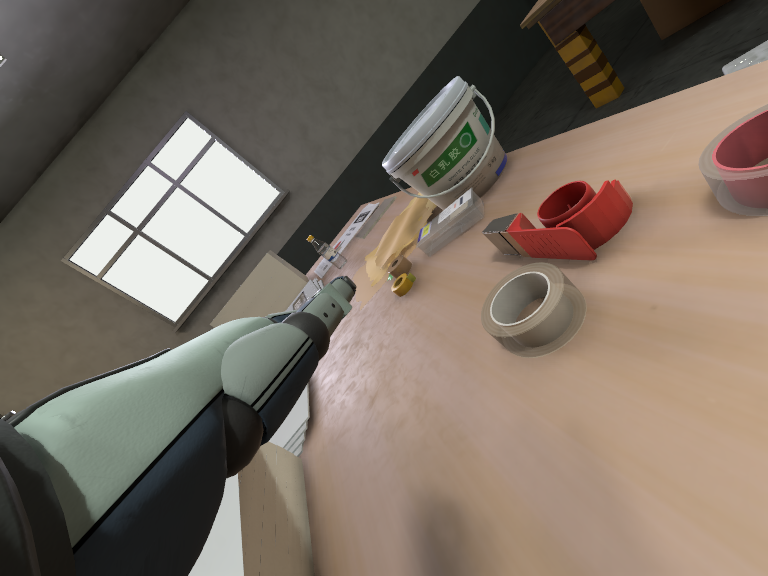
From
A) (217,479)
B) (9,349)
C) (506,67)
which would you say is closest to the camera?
(217,479)

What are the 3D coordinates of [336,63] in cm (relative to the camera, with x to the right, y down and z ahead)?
(-50.6, -238.9, 341.0)

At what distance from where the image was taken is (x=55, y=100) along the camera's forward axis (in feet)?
8.20

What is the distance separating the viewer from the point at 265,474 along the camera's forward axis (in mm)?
549

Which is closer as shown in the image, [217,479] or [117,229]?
[217,479]

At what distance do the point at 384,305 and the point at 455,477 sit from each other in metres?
0.52

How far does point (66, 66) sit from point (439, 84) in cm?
338.7

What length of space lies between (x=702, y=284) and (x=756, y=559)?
205 millimetres

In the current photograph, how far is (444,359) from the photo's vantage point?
1.670ft

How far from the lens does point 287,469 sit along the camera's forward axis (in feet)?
1.98

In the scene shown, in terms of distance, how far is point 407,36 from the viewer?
3.56 m

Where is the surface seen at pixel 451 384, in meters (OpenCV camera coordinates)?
(0.097, 0.139, 0.461)

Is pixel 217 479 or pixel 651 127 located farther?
pixel 651 127

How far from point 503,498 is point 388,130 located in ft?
12.87

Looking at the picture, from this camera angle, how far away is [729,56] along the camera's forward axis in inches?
59.90

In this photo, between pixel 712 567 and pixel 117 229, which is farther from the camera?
pixel 117 229

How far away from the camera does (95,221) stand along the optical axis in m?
3.03

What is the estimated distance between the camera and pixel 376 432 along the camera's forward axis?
528 millimetres

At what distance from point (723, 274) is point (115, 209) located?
13.381 ft

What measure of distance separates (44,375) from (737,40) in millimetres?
5676

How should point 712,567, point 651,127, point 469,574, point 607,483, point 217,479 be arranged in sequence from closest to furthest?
point 217,479 → point 712,567 → point 607,483 → point 469,574 → point 651,127

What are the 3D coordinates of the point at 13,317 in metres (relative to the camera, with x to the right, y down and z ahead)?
(-3.474, 0.277, 3.005)

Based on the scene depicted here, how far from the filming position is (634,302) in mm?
327
